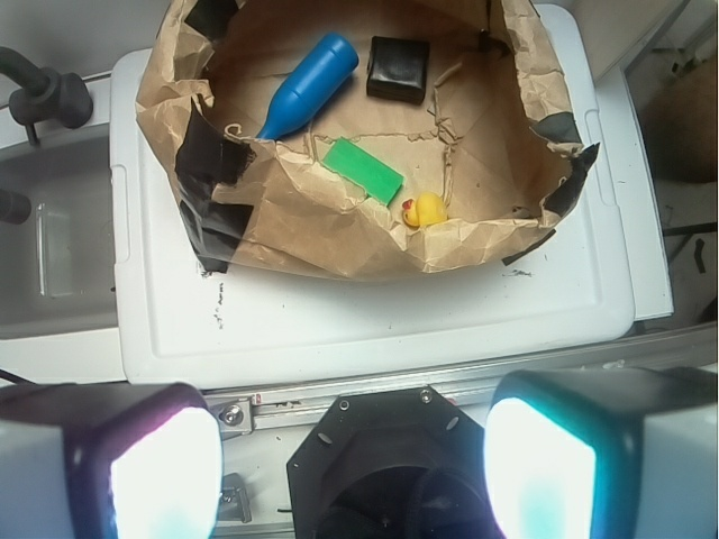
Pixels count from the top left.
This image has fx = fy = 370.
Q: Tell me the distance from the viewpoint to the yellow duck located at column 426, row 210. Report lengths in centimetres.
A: 27.4
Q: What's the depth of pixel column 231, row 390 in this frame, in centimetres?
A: 28.9
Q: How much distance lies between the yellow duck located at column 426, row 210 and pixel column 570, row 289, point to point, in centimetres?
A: 13.5
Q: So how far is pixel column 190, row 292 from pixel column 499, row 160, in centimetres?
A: 26.9
